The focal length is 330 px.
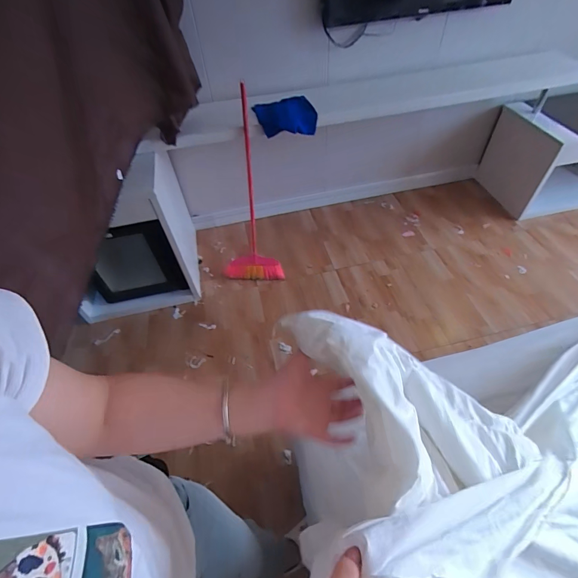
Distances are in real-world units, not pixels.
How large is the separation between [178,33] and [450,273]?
1.59 m

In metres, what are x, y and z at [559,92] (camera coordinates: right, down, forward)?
(1.418, -1.033, 1.755)

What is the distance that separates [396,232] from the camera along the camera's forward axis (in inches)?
76.24

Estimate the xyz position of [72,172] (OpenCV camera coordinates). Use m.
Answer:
(-0.507, -0.272, 0.783)

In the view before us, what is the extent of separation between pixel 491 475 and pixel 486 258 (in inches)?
63.12

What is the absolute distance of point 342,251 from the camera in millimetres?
1881

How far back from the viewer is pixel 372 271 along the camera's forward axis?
5.910 feet

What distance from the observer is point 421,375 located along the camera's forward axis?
1.560 ft

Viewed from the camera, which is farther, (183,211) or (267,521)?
(183,211)

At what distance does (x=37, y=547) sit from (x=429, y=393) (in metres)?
0.44

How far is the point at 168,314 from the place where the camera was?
172.4 cm

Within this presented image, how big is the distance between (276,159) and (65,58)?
877 mm

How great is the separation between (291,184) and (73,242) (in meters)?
1.25

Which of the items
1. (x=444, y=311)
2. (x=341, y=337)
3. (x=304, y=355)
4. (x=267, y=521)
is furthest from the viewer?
(x=444, y=311)

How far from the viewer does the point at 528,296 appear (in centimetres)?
162.3

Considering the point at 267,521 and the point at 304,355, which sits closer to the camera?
the point at 304,355

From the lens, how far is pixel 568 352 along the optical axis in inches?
33.46

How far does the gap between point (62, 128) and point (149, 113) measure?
61.4 cm

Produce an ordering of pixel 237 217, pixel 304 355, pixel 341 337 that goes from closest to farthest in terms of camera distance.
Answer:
1. pixel 341 337
2. pixel 304 355
3. pixel 237 217

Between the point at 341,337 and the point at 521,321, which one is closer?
the point at 341,337

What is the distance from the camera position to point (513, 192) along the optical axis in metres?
2.00

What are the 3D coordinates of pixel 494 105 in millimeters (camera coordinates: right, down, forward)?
(1068, -956, 1740)

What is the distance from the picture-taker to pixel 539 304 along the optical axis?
5.203 feet
